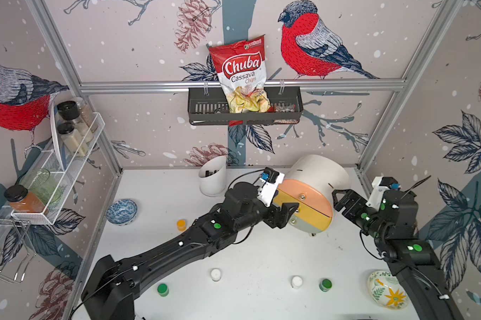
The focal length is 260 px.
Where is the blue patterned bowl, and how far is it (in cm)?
(122, 212), 104.8 cm
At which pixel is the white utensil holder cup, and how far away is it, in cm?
(212, 171), 110.8 cm
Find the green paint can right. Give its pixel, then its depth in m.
(326, 285), 0.839 m
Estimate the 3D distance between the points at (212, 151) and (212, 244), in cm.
74.7
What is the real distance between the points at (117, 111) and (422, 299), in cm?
111.9
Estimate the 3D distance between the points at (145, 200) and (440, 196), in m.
1.06
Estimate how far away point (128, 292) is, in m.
0.41
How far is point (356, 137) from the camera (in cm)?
118.3
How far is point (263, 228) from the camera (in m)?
0.67
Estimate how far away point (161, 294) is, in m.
0.84
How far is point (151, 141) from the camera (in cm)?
116.5
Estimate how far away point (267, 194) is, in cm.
63.0
